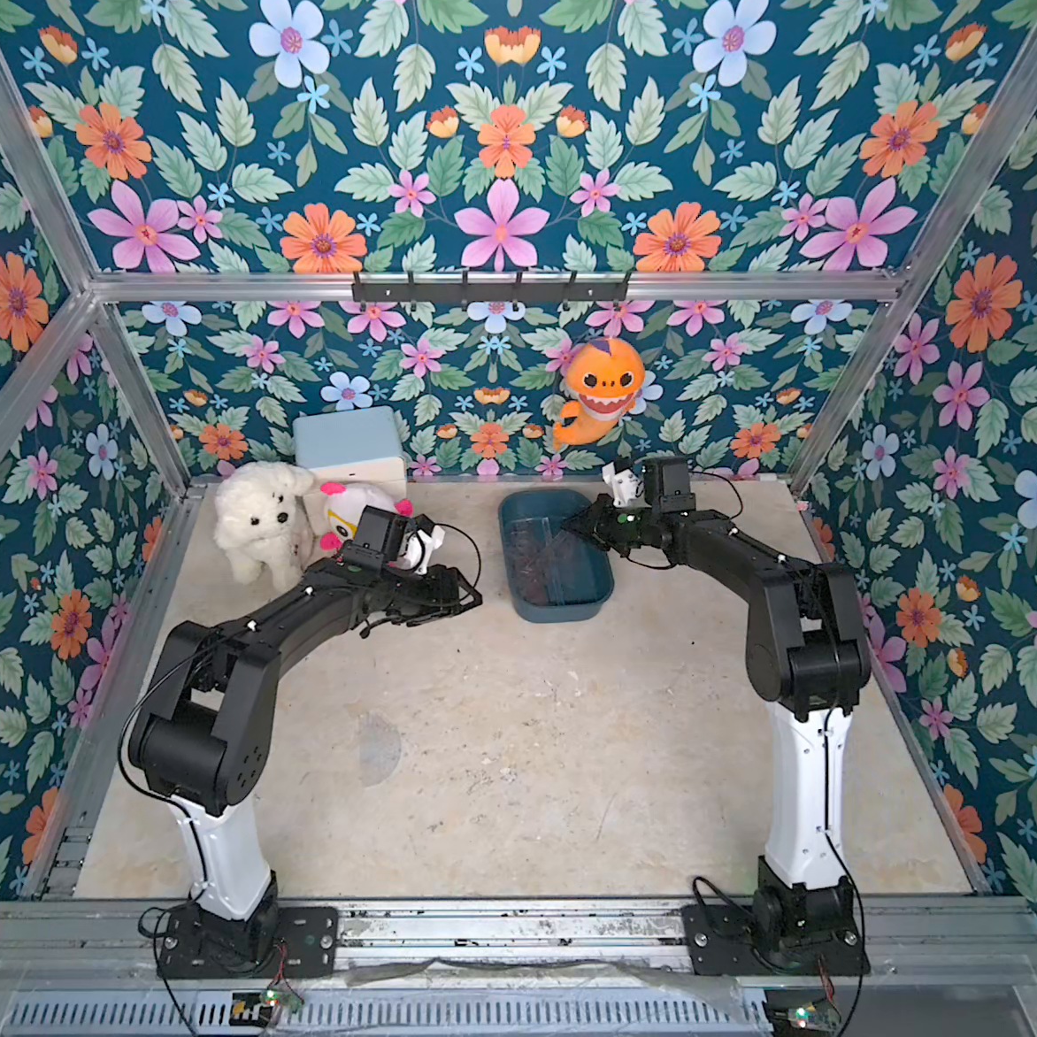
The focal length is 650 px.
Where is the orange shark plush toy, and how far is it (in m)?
(605, 375), 0.986 m
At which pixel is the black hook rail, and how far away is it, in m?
(518, 292), 0.939 m
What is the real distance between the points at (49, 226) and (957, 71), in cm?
114.2
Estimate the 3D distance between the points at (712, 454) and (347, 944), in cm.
99.8
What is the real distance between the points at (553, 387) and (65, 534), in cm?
79.9
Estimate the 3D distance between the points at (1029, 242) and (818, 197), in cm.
24.3
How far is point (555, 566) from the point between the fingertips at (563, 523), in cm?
8.5
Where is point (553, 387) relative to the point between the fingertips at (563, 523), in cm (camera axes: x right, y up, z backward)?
-0.6, 23.6, -6.1
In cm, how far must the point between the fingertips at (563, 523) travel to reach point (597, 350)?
27.2
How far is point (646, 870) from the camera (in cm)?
80.9
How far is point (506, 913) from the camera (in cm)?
78.3
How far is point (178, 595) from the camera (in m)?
1.075
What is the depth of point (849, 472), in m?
1.116
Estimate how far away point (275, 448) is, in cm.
121.4
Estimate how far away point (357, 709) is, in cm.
94.5
